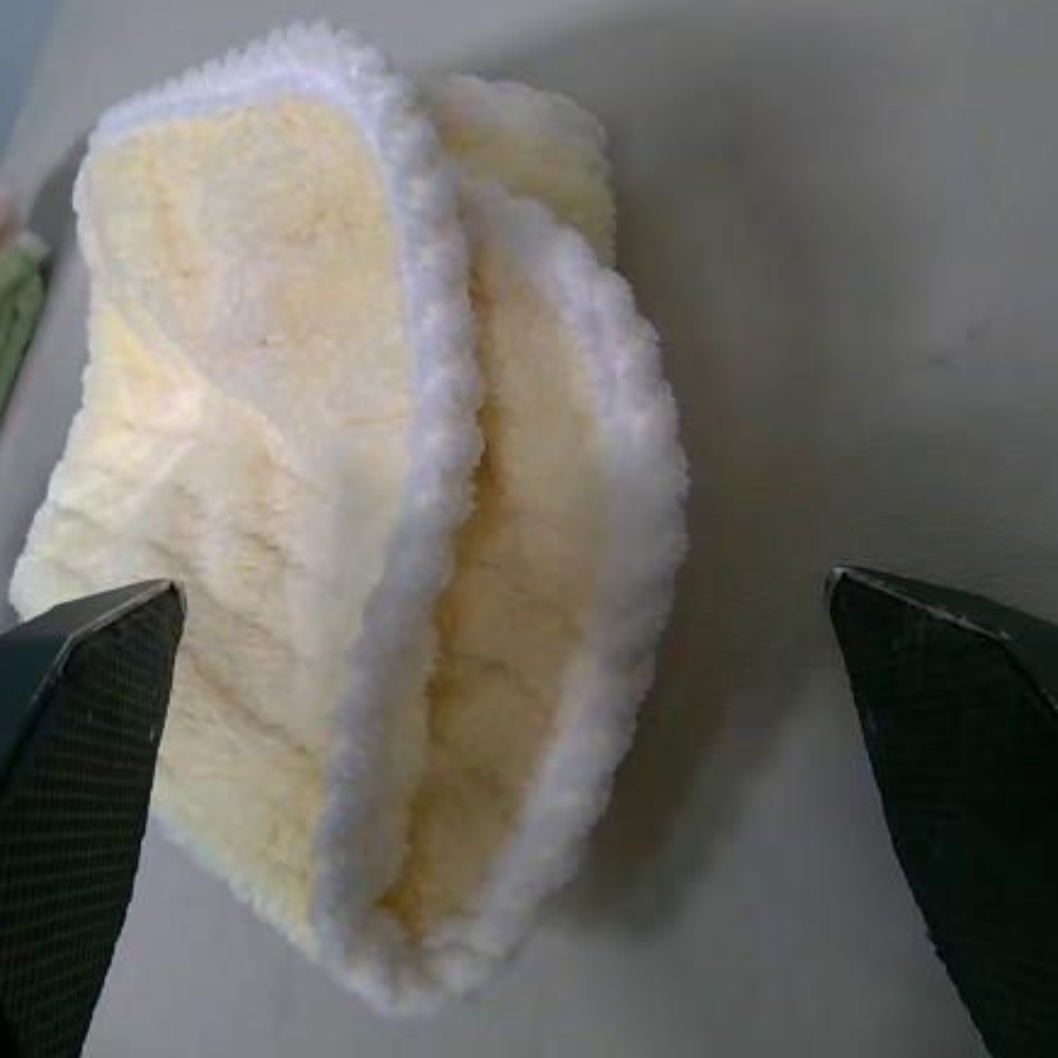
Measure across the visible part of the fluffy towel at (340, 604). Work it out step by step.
True size ≈ 9.2 cm
Edge pixels: (287, 932), (425, 89)
Apparent size = √((425 - 287)² + (932 - 89)²) = 854 px
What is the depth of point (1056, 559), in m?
0.086
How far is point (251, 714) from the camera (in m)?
0.120
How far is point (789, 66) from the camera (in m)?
0.118
